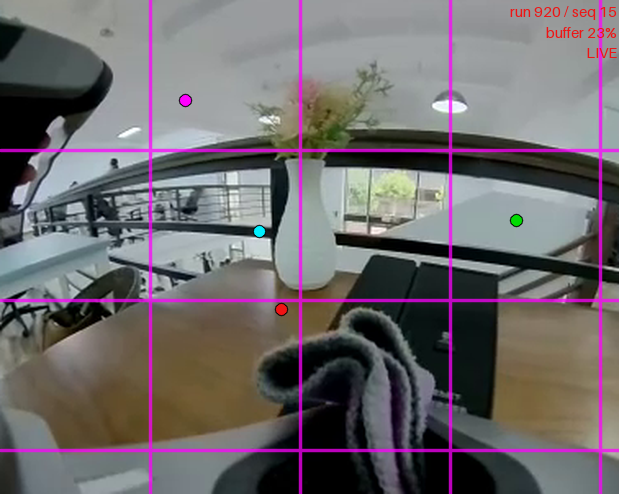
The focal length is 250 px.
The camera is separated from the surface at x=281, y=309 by 0.4 metres.
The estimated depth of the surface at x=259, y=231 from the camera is 0.7 metres.
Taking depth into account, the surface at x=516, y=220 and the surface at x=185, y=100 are 5.8 metres apart.
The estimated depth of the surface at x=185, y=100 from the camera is 4.7 metres.
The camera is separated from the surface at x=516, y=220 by 1.5 metres.
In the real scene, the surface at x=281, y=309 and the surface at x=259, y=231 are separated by 0.4 metres, point to point.
